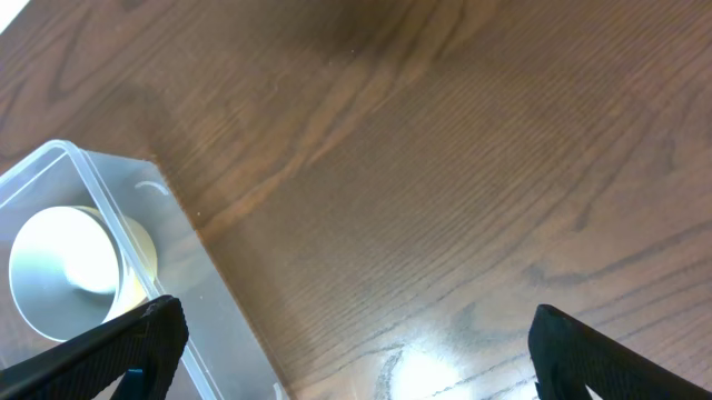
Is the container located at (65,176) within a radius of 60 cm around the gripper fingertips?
Yes

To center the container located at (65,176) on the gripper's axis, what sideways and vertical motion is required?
Left by 25.3 cm and down by 4.1 cm

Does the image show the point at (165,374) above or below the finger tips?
Below

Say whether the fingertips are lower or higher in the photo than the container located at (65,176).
Lower

